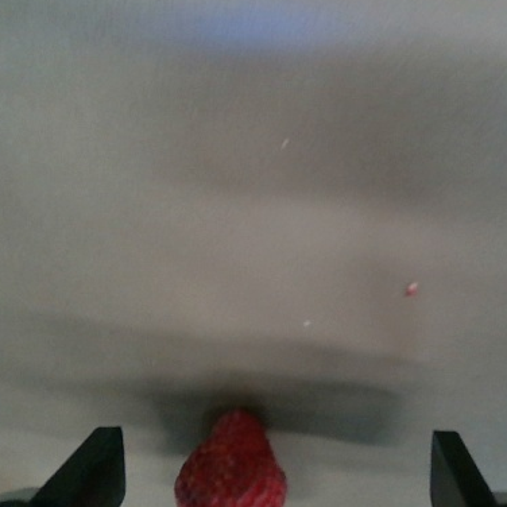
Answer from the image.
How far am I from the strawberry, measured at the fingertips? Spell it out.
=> one inch
